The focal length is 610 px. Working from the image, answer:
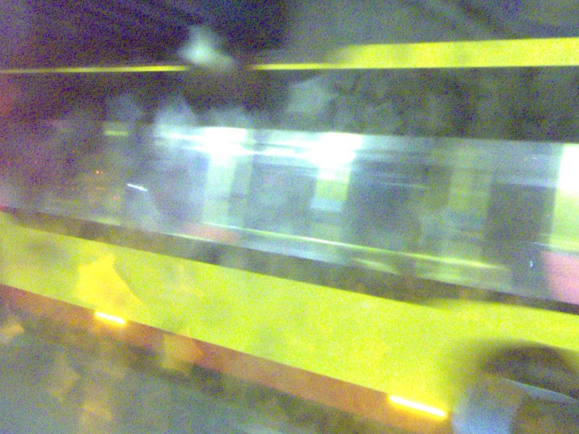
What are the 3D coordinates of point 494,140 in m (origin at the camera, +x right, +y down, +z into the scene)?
(1.37, -0.49, 4.17)

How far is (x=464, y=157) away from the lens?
504 cm

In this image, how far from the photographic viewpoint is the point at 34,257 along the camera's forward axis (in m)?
6.28

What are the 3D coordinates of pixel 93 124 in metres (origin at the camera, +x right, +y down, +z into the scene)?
(-1.95, -0.88, 5.99)

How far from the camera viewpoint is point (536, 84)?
13.2 ft

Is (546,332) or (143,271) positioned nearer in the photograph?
(546,332)

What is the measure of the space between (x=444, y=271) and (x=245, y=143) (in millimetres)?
3637

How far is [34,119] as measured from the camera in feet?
20.7

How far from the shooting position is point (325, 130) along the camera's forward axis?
4.93m

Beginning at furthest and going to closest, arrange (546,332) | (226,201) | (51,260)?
1. (226,201)
2. (51,260)
3. (546,332)

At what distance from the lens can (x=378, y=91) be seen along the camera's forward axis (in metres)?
4.56

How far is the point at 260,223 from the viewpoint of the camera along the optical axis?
501 cm

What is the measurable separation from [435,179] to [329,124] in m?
0.96

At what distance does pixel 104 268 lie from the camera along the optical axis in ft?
18.9

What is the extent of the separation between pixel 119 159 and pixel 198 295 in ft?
11.8

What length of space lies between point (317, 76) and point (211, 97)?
3.09 feet

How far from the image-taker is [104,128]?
596 centimetres

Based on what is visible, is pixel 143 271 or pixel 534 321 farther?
pixel 143 271

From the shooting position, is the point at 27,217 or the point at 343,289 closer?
the point at 343,289

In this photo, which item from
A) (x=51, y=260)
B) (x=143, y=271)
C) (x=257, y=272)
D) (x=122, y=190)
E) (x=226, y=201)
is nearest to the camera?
(x=257, y=272)

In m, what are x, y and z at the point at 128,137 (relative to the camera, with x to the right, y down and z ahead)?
(-1.85, -0.88, 6.93)

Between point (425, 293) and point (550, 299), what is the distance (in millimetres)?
786

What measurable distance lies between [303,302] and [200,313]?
0.99m
